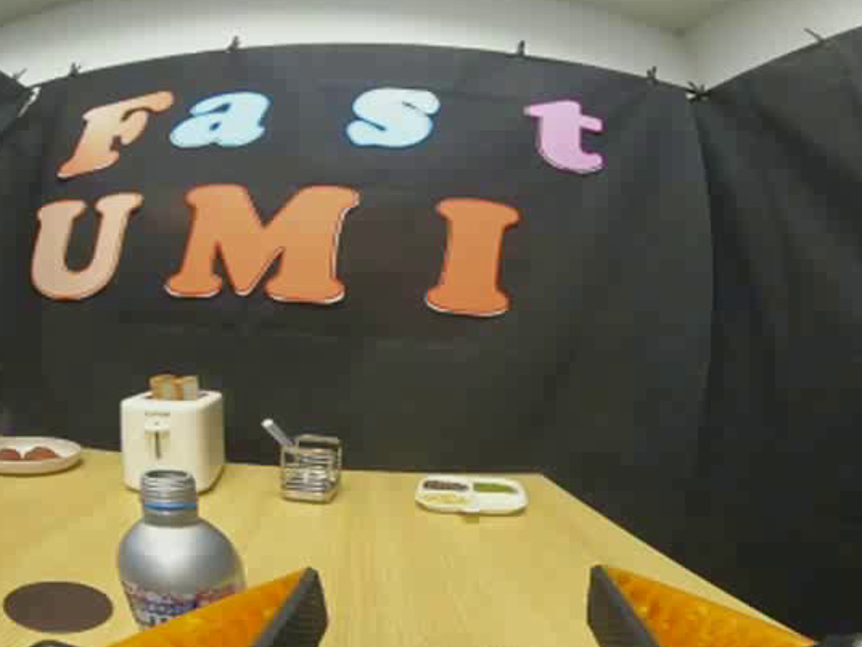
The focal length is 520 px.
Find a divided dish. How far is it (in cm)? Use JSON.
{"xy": [472, 494], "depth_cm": 78.2}
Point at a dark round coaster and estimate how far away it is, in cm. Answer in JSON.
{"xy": [57, 607], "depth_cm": 29.7}
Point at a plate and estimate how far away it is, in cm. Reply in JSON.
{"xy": [28, 456], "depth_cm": 71.0}
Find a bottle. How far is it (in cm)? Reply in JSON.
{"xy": [179, 551], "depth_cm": 21.5}
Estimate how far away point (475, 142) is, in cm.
95.0
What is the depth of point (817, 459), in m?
0.694
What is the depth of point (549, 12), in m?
1.010
